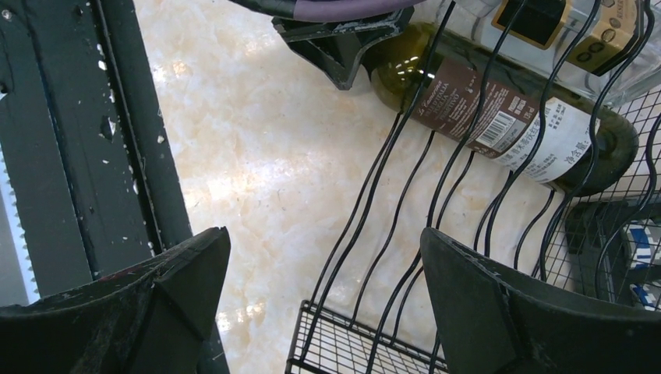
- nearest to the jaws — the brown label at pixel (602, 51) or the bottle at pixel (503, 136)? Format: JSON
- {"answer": "bottle"}
